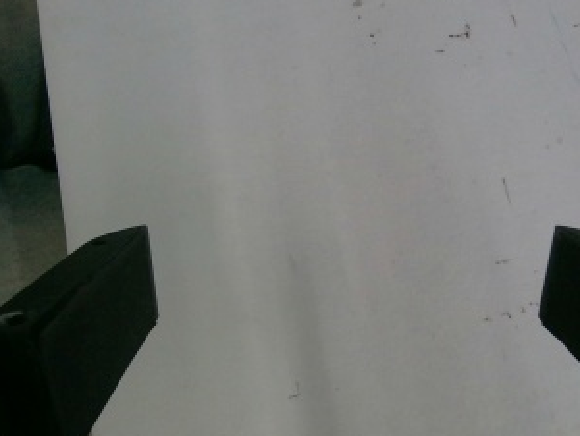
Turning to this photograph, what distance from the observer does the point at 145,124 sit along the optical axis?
23.4 centimetres

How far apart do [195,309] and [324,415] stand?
0.083 metres

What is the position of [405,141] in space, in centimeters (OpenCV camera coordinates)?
(6.5, -4.2, 23.1)

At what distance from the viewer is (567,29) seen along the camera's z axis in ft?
0.797

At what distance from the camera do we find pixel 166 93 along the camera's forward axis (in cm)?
23.7

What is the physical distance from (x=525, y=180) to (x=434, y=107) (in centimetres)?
6.5

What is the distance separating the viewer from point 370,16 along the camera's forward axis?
0.245m

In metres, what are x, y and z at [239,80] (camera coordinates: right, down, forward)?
(-0.028, -0.078, 0.238)

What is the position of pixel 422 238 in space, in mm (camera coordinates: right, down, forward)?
(71, 11, 221)

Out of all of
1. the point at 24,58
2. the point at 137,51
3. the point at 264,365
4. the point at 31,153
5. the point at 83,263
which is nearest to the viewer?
the point at 83,263

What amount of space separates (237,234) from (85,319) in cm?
15.3

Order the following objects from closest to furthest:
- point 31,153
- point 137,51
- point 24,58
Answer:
point 137,51, point 24,58, point 31,153

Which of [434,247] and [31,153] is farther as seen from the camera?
[31,153]

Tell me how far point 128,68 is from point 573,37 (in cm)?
26.3

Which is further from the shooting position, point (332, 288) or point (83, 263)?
point (332, 288)

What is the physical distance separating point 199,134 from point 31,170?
0.767 ft

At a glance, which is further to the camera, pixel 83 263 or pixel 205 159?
pixel 205 159

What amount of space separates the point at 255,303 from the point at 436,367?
0.098m

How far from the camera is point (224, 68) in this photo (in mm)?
239

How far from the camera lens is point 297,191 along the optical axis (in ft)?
0.742

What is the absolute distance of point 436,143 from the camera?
231 millimetres

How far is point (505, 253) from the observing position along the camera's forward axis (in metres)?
0.219

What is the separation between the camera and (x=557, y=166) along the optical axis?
22.8cm
